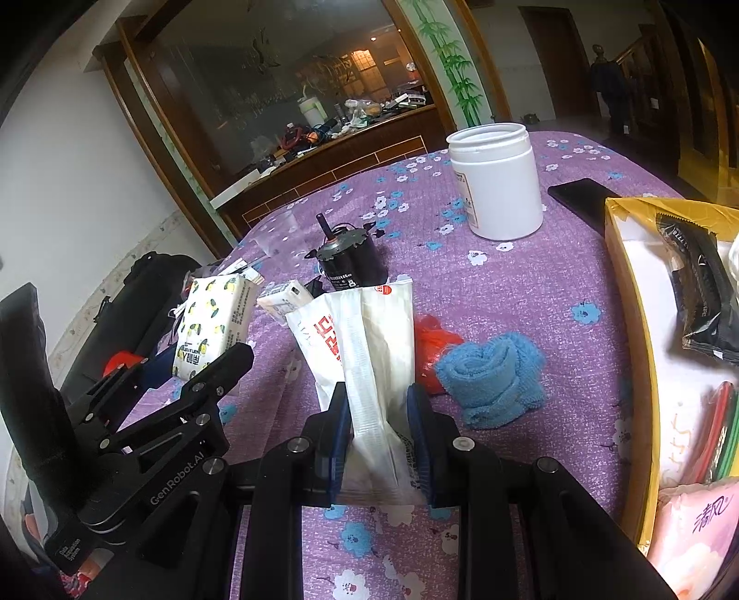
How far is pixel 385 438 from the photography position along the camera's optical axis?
0.098 metres

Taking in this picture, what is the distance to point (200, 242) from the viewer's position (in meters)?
1.541

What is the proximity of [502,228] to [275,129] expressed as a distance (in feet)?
4.621

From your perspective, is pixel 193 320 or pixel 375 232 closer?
pixel 193 320

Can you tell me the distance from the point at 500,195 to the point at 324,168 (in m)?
1.070

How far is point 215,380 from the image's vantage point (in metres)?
0.128

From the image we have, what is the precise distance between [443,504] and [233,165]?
5.695ft

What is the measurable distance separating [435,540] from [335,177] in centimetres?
125.1

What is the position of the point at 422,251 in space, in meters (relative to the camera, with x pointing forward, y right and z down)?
(0.276, 0.045, -0.066)

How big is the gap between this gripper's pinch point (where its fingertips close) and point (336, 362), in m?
0.025

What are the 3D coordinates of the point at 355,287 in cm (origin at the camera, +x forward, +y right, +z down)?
(27.1, -2.1, -2.9)

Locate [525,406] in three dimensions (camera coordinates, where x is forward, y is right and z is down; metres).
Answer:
(0.129, 0.078, 0.046)

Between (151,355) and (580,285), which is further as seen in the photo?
(151,355)

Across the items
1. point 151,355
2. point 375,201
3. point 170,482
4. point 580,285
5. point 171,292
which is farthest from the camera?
point 171,292

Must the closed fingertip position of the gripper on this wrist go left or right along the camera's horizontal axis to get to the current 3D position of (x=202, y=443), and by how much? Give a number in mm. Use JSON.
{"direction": "left", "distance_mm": 71}

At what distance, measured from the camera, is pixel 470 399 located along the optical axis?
0.121m

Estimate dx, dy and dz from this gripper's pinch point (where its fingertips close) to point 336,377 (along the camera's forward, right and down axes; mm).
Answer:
(1, -20, -9)

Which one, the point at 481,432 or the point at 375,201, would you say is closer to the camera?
the point at 481,432

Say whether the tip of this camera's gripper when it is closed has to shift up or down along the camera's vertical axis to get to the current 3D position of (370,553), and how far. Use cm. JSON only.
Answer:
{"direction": "down", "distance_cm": 9.1}

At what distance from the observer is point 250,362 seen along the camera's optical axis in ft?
0.519

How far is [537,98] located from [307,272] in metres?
4.793

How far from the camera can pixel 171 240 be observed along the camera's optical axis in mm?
1388

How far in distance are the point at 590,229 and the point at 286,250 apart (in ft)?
1.286

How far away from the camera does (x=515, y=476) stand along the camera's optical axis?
65 mm

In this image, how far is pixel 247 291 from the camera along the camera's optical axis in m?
0.166

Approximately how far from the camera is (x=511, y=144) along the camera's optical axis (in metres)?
0.190

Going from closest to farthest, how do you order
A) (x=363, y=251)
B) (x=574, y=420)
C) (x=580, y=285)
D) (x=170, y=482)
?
(x=170, y=482)
(x=574, y=420)
(x=580, y=285)
(x=363, y=251)
